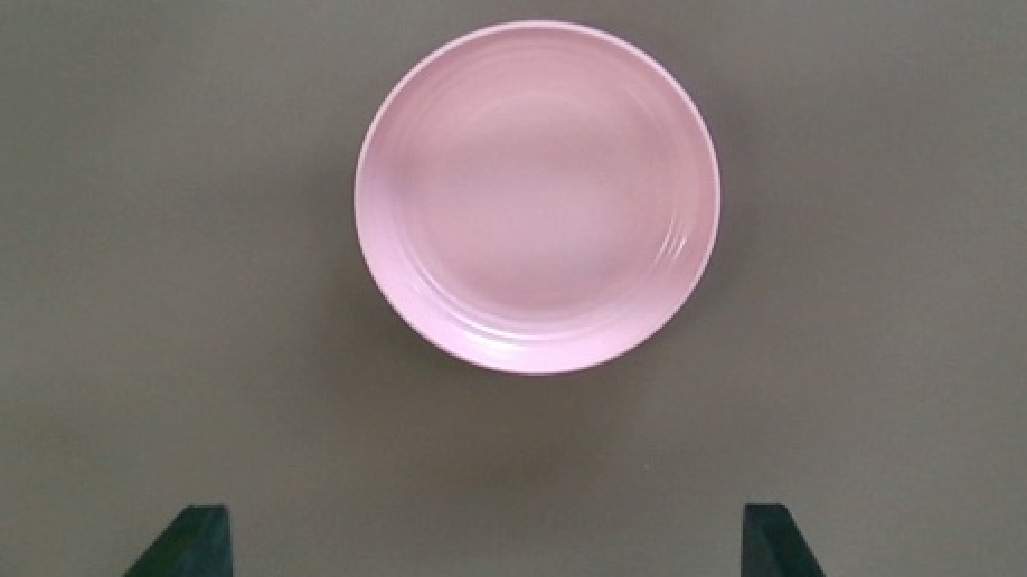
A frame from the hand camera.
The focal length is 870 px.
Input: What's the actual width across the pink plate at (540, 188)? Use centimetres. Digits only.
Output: 19.7
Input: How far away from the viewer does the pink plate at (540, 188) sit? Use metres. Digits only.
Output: 0.491
